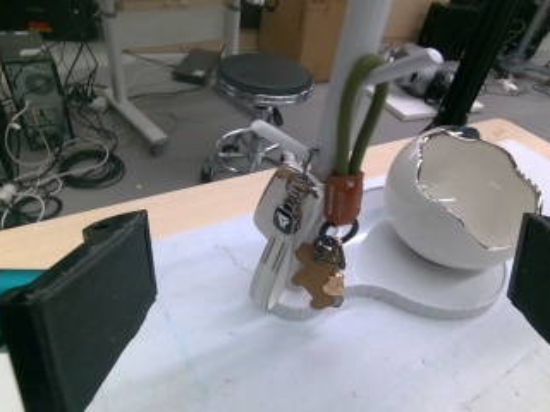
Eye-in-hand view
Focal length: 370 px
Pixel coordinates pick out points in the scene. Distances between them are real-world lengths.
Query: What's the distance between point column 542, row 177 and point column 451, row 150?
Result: 29.2 cm
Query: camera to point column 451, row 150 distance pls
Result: 34.1 cm
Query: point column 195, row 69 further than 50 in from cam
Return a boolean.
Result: True
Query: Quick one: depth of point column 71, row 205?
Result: 126.9 cm
